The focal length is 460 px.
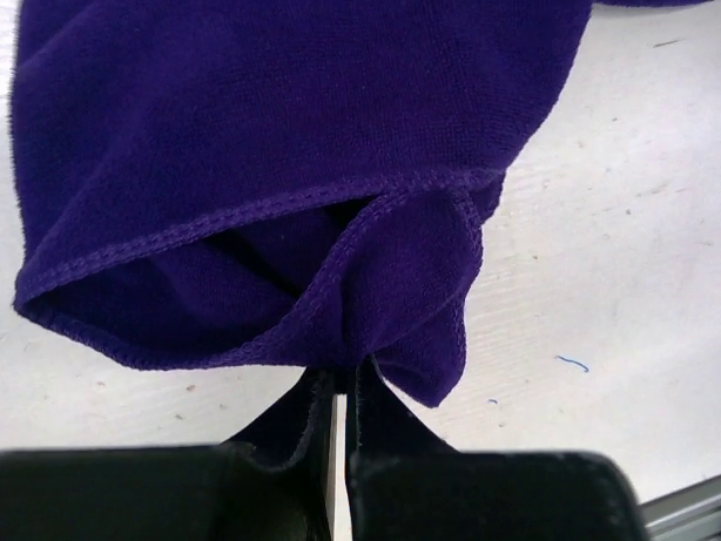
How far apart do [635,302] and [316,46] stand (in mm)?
189

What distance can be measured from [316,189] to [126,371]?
121mm

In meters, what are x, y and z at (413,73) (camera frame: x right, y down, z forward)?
(0.013, -0.049, 0.112)

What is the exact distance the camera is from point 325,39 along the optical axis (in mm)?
110

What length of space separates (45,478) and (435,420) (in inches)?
8.01

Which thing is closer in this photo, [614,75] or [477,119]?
[477,119]

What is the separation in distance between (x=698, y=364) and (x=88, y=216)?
0.287m

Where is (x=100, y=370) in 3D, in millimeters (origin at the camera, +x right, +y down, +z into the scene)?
(-99, 38, 176)

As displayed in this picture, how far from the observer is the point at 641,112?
176mm

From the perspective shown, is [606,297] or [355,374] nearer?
[355,374]

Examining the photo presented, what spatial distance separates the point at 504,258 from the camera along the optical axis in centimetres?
19.1

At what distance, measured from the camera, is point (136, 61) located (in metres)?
0.112

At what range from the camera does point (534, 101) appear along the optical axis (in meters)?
0.122

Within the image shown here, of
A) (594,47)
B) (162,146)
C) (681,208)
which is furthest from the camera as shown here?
(681,208)

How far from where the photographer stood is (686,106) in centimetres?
17.9

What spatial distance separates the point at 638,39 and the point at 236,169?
0.156 metres

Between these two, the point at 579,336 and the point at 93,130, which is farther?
the point at 579,336

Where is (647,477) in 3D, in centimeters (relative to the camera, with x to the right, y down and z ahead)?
(17.6, 12.7, 27.2)

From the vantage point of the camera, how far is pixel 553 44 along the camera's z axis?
4.75 inches

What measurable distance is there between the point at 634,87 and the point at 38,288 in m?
0.204

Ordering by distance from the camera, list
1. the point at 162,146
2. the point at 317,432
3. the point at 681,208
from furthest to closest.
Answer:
the point at 681,208, the point at 162,146, the point at 317,432

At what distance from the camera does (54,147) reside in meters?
0.115

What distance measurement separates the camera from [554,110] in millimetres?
169
